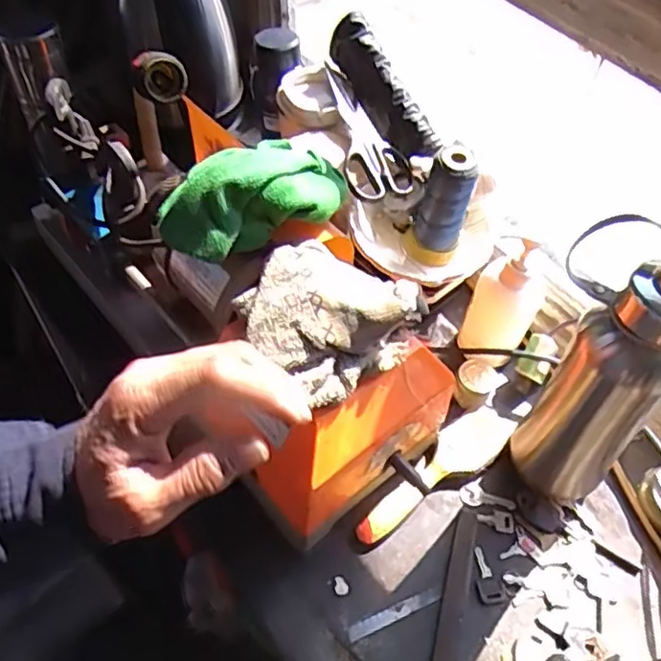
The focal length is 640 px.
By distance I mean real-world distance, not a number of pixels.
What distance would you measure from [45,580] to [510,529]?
2.239 ft

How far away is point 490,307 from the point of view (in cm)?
59.0

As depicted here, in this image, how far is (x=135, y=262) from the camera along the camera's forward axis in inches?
23.06

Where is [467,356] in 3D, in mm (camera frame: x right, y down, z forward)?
(131, 25, 620)

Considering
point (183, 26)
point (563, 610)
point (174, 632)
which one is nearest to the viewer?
point (563, 610)

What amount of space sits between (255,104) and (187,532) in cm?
79.7

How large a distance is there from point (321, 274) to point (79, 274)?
268mm

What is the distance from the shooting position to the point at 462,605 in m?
0.52

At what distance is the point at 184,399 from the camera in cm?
29.6

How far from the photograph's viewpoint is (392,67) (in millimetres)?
656

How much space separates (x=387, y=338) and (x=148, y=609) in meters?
0.89

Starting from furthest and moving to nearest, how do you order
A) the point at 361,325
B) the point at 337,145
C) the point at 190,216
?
the point at 337,145 > the point at 190,216 > the point at 361,325

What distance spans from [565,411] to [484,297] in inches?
5.20

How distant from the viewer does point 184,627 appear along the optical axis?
1.15m

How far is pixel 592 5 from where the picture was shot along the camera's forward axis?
43.4 centimetres

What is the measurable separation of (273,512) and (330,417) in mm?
123

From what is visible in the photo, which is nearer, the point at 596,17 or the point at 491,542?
the point at 596,17

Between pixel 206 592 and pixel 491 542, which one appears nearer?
pixel 491 542

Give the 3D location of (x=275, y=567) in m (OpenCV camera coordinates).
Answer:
(-0.045, 0.195, 0.530)

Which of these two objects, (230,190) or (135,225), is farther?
(135,225)

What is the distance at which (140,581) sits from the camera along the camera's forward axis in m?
1.13

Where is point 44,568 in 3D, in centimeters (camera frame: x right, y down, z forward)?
(-40.1, 33.4, 90.3)

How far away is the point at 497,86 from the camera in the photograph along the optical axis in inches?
29.74
